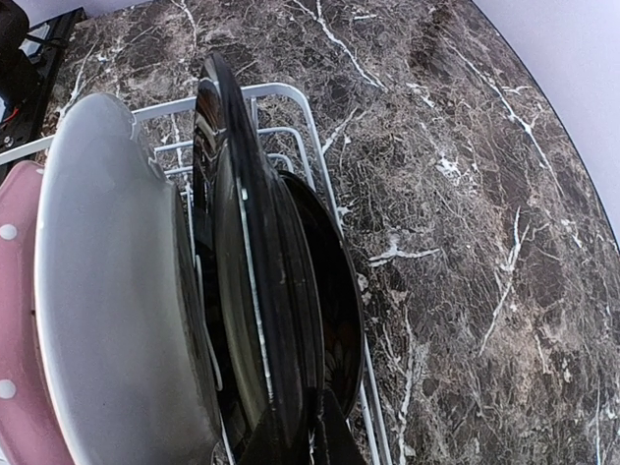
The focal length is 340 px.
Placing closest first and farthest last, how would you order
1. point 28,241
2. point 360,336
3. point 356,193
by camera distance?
point 28,241, point 360,336, point 356,193

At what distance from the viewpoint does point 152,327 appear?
0.298ft

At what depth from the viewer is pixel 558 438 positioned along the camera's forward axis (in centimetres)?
23.8

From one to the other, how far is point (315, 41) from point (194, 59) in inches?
6.11

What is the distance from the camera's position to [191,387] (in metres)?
0.103

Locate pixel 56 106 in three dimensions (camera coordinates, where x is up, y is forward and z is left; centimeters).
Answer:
(16.1, 32.3, 32.2)

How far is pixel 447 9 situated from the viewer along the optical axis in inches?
17.78

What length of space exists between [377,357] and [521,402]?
6.30 inches

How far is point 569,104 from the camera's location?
38.7cm

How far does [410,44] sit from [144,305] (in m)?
0.458

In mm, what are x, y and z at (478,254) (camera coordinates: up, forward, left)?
(-21, 300, -164)

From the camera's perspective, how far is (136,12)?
15.56 inches

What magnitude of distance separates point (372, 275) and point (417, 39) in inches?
13.62

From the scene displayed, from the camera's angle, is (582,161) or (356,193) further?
(582,161)

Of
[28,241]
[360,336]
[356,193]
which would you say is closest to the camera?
[28,241]

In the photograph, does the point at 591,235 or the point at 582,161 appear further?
the point at 582,161

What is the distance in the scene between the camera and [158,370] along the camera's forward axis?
0.087 metres

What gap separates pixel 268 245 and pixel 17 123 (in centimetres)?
45.0

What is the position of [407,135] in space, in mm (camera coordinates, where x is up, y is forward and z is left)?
(104, 341, -105)

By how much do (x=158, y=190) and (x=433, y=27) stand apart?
49.0 centimetres

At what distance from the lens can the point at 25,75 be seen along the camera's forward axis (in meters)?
0.289

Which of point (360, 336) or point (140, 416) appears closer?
point (140, 416)

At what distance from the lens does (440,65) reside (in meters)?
0.392
